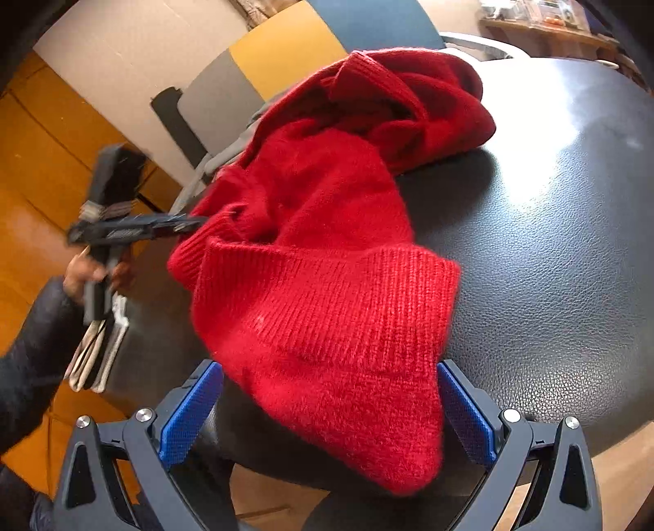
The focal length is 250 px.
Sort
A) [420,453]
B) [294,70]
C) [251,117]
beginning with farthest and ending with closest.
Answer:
[251,117], [294,70], [420,453]

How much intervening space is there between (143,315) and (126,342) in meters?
0.099

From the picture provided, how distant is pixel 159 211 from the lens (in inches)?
46.75

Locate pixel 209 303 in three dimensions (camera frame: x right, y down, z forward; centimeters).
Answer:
(-7.5, 1.2, 14.9)

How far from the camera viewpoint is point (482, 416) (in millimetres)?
63

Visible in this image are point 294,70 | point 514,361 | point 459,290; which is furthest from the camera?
point 294,70

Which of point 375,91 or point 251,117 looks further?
point 251,117

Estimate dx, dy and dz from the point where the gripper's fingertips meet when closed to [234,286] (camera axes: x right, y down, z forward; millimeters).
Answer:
(-56, -35, 15)

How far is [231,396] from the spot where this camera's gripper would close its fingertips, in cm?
12.6

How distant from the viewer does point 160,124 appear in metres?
1.027

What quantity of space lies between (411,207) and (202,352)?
0.258 metres

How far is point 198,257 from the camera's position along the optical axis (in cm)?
18.2

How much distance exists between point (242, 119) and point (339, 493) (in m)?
1.178

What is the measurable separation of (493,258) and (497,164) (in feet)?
0.330

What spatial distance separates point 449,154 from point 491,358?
0.566ft

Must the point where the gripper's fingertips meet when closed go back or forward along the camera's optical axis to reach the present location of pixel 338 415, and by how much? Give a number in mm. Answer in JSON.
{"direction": "back", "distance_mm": 34}

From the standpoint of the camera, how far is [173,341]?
302 millimetres

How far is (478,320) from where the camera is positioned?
12.6cm

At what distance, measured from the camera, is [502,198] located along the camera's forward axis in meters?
0.149

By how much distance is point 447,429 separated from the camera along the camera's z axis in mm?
105

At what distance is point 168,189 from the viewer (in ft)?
4.280

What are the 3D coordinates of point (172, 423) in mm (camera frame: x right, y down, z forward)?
(-50, 45, 61)

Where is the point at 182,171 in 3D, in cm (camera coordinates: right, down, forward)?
(-95.2, -75.1, 134.6)

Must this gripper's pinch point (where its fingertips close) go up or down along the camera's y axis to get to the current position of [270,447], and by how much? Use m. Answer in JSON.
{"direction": "down", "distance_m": 0.083}

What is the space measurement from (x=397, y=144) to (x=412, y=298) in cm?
14.7

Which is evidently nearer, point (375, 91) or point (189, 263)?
point (375, 91)

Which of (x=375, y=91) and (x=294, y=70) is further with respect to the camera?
(x=294, y=70)
